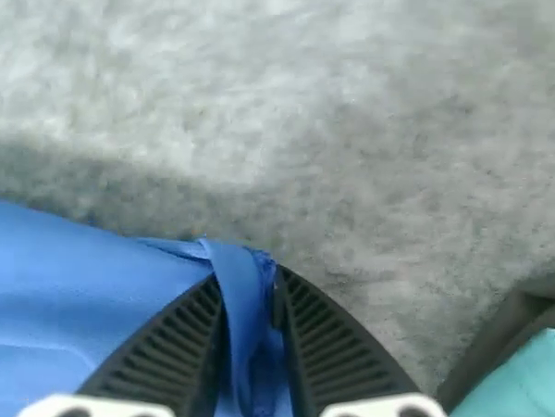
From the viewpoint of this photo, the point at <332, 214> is 14.0 cm away.
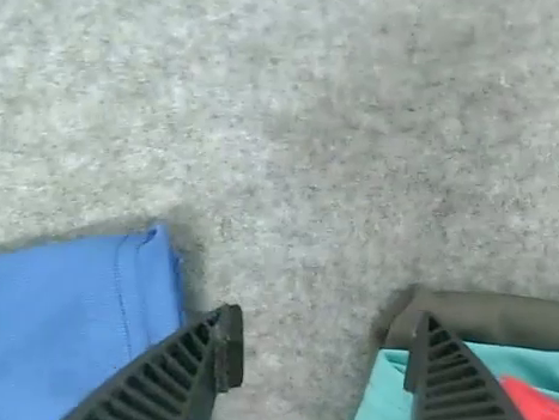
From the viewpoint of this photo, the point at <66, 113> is 19.7 cm away.
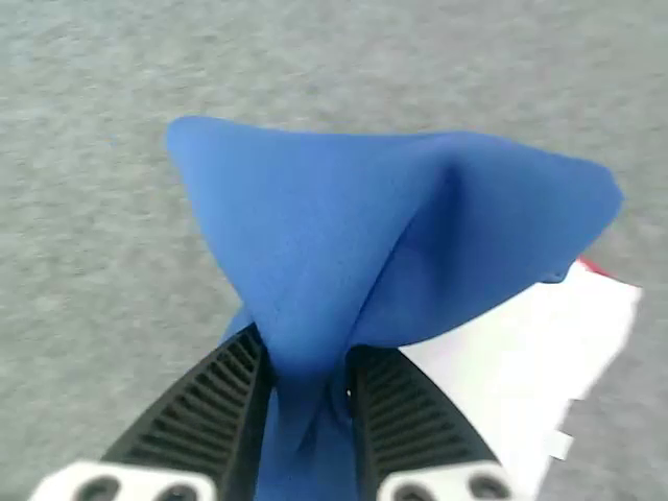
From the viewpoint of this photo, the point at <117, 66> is 37.8 cm away.
